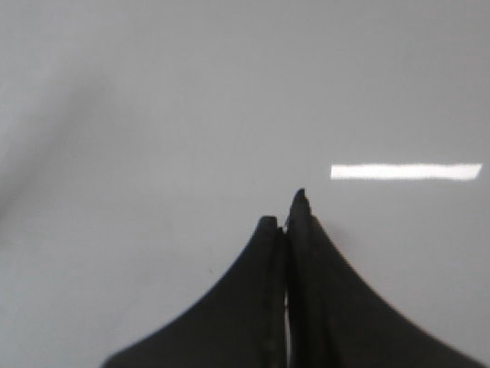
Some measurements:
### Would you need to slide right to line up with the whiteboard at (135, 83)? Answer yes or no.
no

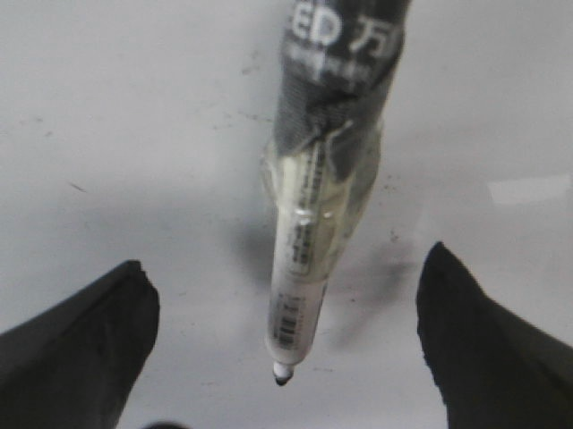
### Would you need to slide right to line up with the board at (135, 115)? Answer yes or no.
no

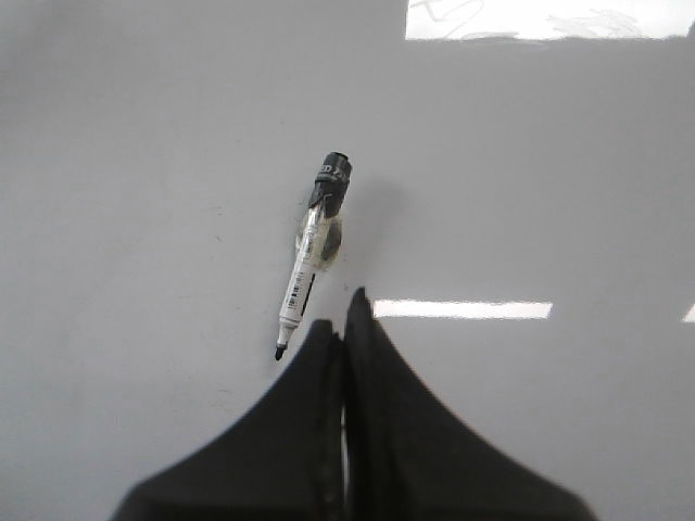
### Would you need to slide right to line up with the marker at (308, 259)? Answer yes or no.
no

